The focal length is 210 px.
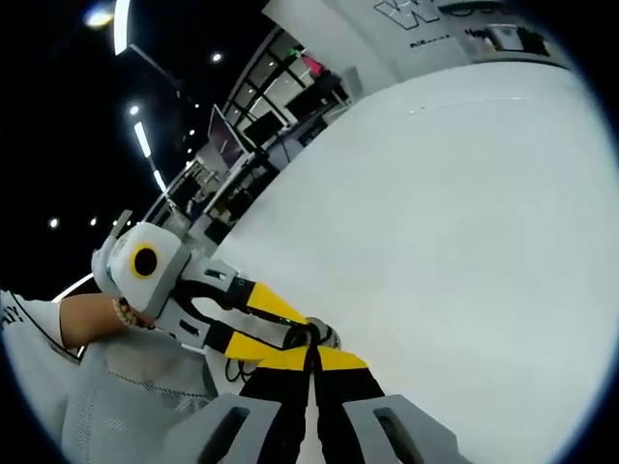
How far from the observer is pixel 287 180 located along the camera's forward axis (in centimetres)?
54.8

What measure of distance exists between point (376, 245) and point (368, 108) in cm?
67.0

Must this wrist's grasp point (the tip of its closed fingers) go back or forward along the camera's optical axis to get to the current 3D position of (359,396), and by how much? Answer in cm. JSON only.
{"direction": "back", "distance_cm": 6.8}

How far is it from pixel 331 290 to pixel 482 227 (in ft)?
0.47

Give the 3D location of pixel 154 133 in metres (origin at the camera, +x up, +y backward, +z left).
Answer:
(2.048, -2.510, 2.908)

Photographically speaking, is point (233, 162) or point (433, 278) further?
point (233, 162)

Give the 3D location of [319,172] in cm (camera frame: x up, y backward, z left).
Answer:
(15.4, -41.6, -1.6)

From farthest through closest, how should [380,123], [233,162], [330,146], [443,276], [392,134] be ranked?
[233,162] > [330,146] > [380,123] > [392,134] > [443,276]

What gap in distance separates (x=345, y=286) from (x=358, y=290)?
0.01 meters

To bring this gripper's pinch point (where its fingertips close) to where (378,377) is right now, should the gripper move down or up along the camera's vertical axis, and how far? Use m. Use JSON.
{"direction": "down", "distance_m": 0.022}

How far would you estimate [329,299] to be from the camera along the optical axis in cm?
17.7

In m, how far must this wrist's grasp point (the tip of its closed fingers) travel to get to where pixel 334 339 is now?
0.02

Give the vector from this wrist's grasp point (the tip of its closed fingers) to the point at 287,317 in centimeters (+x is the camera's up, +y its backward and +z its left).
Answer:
(0.9, -1.6, 2.2)

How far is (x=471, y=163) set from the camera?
0.16 meters

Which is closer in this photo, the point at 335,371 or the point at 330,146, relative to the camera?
the point at 335,371

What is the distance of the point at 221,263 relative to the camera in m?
0.17

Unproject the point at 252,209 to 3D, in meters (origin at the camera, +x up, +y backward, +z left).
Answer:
(0.105, -0.579, 0.174)

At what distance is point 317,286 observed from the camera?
19.8cm

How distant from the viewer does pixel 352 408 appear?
0.05m

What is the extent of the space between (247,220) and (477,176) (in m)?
0.52

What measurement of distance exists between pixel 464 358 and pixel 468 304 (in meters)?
0.03

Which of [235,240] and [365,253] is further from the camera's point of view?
[235,240]

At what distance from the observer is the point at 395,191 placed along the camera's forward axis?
216 millimetres

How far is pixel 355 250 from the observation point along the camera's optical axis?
197mm

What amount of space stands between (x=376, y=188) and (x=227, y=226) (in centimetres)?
406.7

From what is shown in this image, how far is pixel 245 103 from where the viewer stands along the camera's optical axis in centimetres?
355.2

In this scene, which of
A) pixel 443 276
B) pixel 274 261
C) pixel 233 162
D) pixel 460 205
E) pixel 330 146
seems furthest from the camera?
pixel 233 162
